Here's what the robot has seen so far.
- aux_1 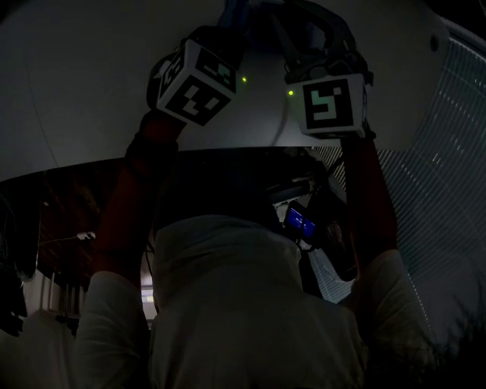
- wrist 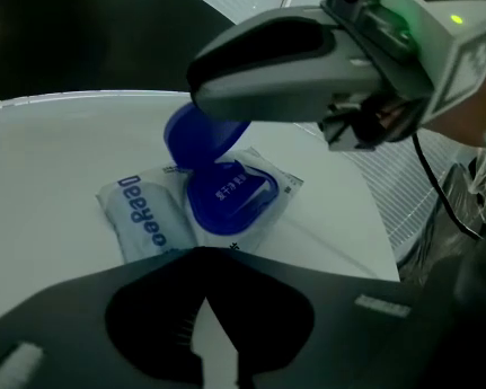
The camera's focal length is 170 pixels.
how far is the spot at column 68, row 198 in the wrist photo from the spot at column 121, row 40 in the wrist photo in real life 284 millimeters.
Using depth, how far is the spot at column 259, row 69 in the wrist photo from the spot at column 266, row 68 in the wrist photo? 4 millimeters.
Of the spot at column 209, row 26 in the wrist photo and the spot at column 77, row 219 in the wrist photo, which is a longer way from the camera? The spot at column 209, row 26 in the wrist photo.
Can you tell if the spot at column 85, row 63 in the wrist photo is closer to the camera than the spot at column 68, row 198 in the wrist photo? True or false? False.
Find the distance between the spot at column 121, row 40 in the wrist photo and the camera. 166 millimeters.
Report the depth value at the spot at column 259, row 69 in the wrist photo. 75 millimeters.
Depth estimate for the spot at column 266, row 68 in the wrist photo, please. 75 millimeters.
